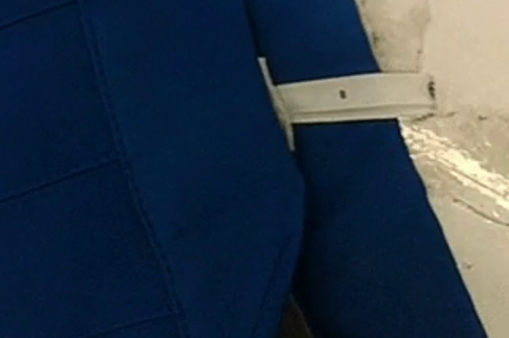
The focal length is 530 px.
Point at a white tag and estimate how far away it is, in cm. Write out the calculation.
Position in the image: (351, 93)
Edges: (274, 103), (420, 118)
Span in the image = √((420 - 274)² + (118 - 103)²) = 147 px
True span ≈ 3.6 cm
Depth = focal length · true span / span in the image = 530 · 3.6 / 147 = 13.0 cm
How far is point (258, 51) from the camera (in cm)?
12.9
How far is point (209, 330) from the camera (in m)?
0.129
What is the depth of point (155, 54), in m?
0.131
